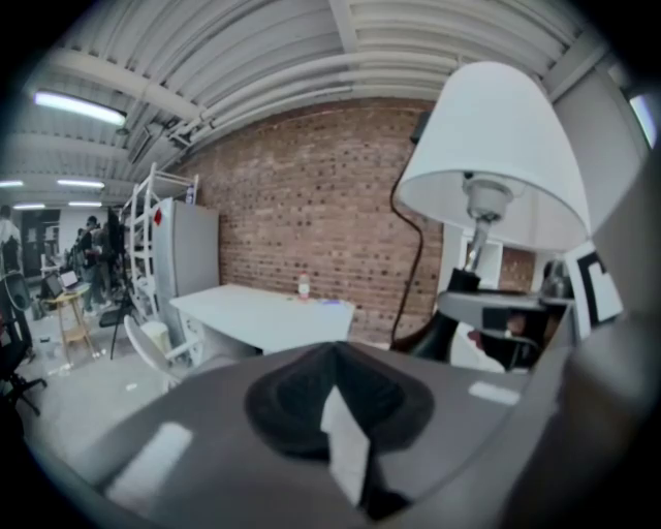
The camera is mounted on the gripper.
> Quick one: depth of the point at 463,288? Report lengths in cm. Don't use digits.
Fourteen centimetres
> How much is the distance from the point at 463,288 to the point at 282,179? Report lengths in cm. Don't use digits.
One hundred forty-seven centimetres
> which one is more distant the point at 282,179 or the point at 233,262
The point at 233,262
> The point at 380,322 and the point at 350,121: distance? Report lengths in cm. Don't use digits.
One hundred seventy-one centimetres
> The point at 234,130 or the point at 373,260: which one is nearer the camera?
The point at 373,260
